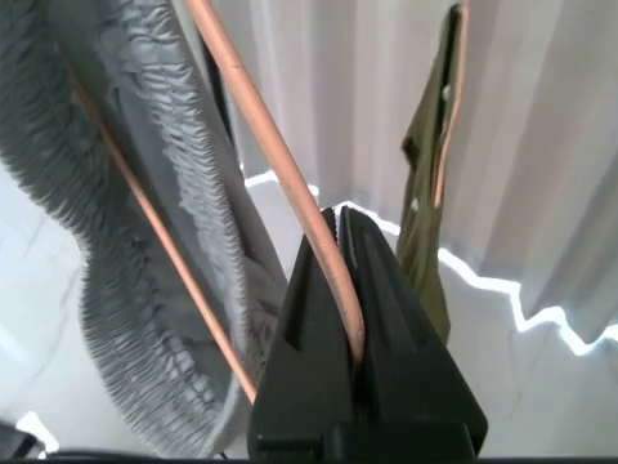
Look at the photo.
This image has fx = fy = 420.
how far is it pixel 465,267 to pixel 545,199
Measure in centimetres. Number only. 39.0
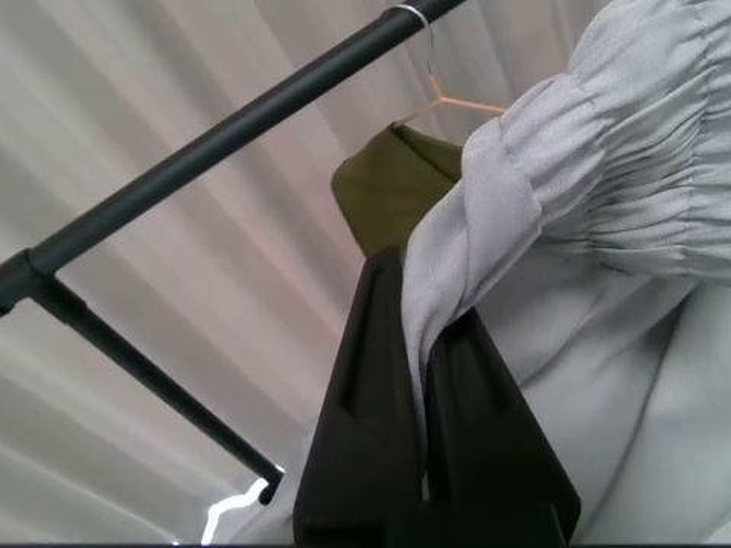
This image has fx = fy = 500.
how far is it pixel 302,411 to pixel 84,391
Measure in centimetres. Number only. 58.4
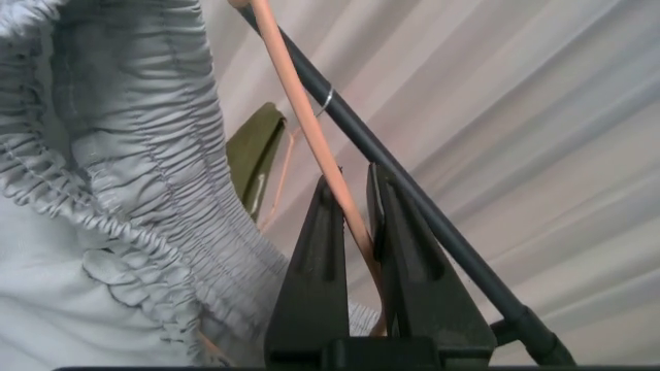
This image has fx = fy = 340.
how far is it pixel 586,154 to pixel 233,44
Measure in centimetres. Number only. 114.9
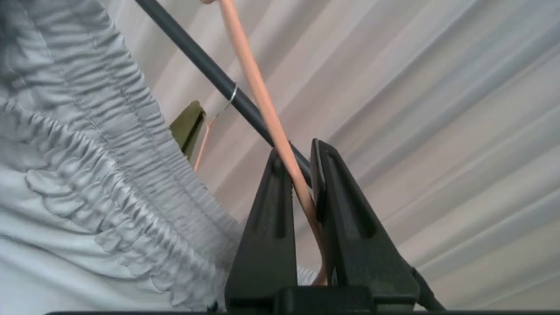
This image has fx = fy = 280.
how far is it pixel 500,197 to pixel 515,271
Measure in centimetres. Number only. 29.4
